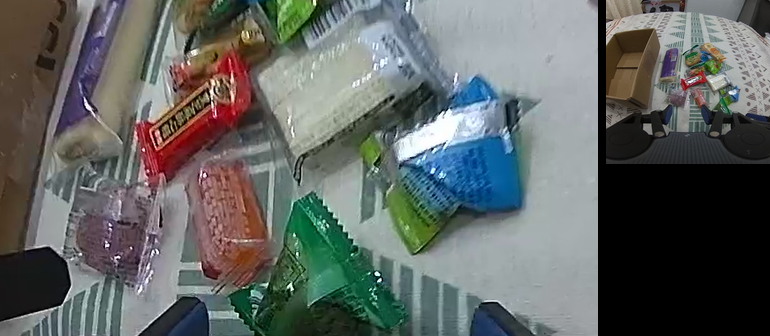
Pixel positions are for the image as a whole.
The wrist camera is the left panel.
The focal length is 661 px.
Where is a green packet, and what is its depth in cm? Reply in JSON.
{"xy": [319, 296], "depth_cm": 20.4}
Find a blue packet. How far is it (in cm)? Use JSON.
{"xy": [460, 155], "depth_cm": 21.5}
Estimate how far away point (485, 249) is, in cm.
22.0
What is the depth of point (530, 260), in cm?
21.1
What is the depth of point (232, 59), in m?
0.286
